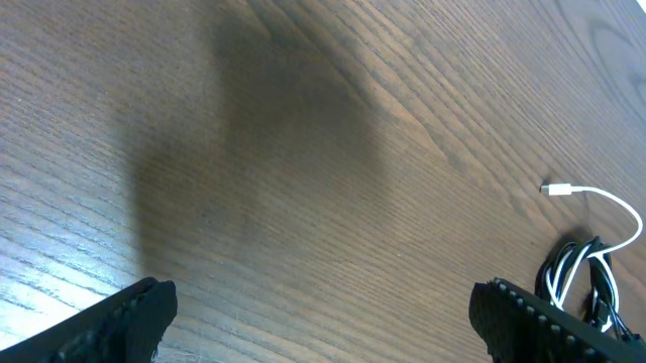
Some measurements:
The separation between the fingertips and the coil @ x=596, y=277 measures thirty-seven centimetres.
